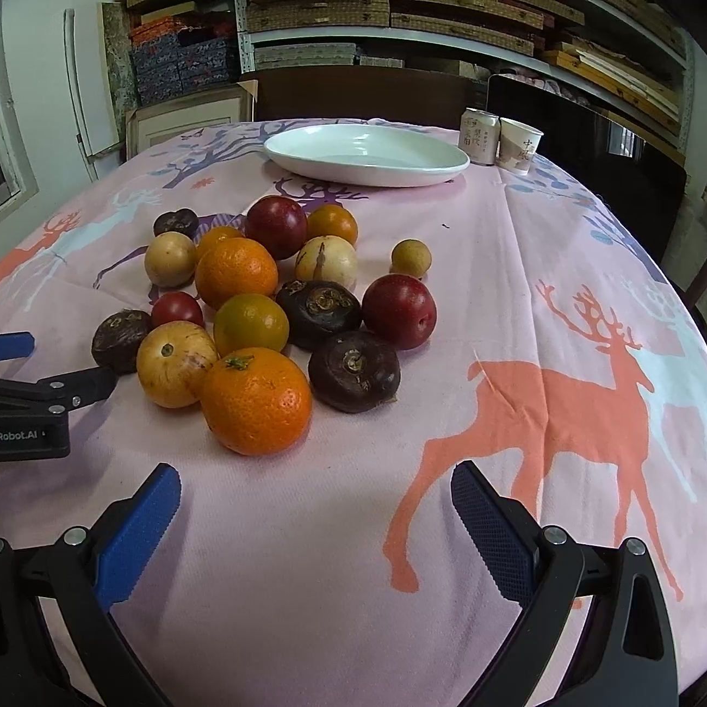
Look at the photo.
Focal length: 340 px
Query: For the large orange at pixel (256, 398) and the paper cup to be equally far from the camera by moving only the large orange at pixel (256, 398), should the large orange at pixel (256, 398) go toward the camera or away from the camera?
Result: away from the camera
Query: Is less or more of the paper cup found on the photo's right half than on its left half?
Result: more
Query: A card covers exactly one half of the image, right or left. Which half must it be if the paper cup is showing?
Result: left
